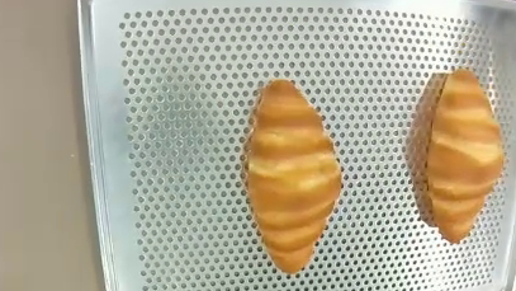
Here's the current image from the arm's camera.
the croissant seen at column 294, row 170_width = 6.9 centimeters.
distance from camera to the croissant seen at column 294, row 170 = 31.1 centimeters.
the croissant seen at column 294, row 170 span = 14.3 centimeters.
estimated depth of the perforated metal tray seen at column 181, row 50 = 32.7 centimeters.
